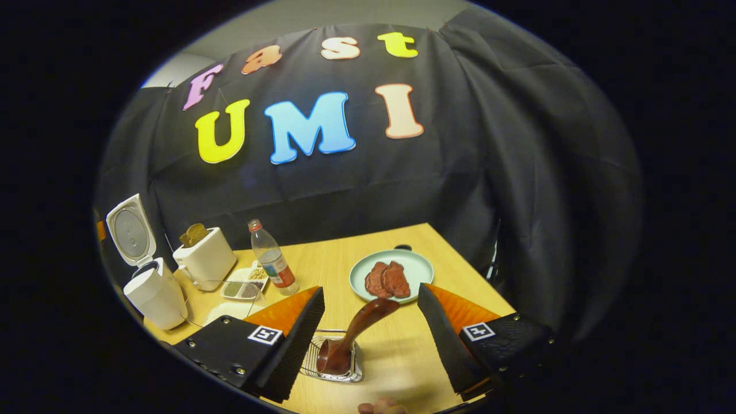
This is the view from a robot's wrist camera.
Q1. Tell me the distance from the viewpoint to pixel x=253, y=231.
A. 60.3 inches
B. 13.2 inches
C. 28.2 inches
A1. B

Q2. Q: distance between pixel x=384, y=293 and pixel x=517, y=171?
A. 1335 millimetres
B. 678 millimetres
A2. B

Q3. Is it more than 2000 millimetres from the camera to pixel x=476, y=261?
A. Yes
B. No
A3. B

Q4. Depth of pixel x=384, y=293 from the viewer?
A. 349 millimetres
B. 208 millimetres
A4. A

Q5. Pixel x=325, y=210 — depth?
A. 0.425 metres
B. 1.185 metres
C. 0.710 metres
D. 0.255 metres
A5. C

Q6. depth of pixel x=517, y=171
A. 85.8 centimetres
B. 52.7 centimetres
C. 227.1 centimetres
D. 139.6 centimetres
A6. B

